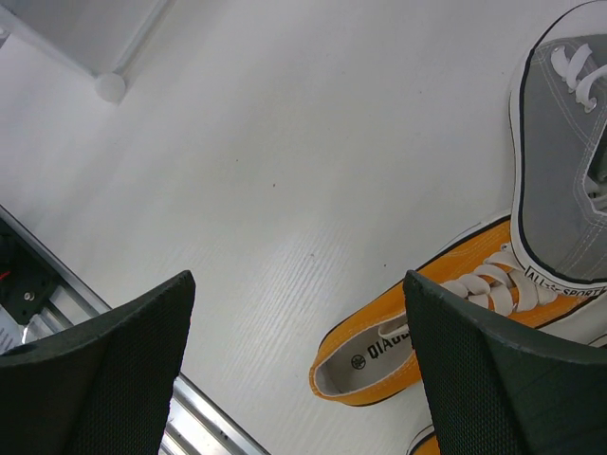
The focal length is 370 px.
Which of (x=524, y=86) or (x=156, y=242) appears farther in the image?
(x=156, y=242)

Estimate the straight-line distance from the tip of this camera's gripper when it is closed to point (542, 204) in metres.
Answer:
0.171

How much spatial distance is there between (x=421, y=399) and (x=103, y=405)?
0.275 m

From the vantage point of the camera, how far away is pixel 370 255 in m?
0.335

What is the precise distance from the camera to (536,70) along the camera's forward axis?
28.9cm

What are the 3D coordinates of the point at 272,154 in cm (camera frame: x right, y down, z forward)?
(-3.1, -7.8, 38.9)

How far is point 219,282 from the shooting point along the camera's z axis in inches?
14.73

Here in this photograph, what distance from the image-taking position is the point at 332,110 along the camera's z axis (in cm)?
37.9

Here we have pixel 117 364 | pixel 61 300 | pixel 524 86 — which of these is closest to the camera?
pixel 117 364

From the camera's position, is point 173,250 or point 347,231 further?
point 173,250

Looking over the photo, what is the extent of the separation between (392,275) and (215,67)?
315 millimetres

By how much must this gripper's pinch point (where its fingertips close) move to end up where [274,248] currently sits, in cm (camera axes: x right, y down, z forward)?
(-2.5, -0.1, 21.5)

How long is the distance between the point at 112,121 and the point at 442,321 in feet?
1.599

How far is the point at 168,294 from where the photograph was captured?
0.121 meters

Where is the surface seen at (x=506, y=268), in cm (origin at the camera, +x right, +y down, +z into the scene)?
(14.1, 2.7, 25.4)

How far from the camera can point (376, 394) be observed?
25.6 centimetres

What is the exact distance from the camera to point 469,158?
0.327 metres

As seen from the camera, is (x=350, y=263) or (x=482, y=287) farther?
(x=350, y=263)

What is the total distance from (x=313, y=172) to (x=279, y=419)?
0.232 meters

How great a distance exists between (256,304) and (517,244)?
227 millimetres

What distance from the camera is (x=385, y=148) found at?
0.353m

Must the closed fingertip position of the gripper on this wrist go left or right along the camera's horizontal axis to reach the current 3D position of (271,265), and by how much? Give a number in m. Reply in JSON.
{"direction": "left", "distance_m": 0.027}

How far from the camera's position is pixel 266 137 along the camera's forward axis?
1.296 ft

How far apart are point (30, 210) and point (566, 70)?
59.2 cm

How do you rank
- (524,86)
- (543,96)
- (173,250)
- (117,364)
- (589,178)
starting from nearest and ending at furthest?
(117,364)
(589,178)
(543,96)
(524,86)
(173,250)

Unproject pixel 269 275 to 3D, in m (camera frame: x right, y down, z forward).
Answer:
(-0.031, 0.045, 0.360)

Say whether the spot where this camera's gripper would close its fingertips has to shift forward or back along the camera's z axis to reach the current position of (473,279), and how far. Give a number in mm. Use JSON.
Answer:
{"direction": "forward", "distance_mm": 98}
